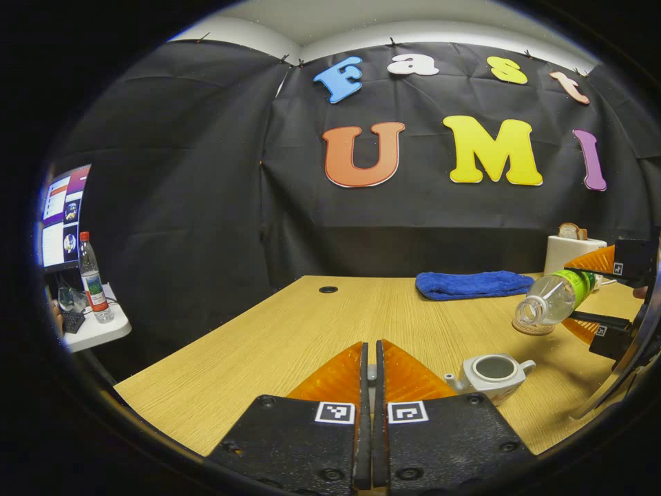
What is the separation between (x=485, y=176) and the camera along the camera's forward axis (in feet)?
1.781

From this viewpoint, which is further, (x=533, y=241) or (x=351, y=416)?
(x=533, y=241)

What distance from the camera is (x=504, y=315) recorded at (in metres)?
0.321

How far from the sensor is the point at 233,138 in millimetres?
732

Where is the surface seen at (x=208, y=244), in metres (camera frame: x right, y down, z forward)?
(-0.444, -0.018, 0.707)

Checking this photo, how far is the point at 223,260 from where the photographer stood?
75.2 cm

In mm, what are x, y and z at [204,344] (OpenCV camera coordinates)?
(-232, 184, 308)

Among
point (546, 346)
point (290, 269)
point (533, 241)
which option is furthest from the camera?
point (290, 269)

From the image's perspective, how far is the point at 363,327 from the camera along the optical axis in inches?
14.86

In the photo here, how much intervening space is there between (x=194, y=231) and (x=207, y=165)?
274 millimetres

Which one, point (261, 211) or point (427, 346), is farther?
point (261, 211)

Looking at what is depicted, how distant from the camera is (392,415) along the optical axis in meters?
0.056

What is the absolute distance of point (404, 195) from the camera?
0.670 m

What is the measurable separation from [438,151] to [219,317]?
1.031m

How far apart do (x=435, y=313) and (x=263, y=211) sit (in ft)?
2.474

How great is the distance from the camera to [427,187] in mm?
635

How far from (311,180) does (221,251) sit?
0.446 metres

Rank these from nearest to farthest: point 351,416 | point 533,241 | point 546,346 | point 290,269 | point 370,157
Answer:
1. point 351,416
2. point 546,346
3. point 533,241
4. point 370,157
5. point 290,269

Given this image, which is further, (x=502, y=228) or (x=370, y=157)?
(x=370, y=157)

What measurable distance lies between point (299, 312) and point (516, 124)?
978 mm

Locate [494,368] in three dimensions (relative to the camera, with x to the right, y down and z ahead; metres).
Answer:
(0.146, 0.130, 0.133)

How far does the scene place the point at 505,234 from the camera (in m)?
0.529

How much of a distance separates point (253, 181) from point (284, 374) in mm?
809
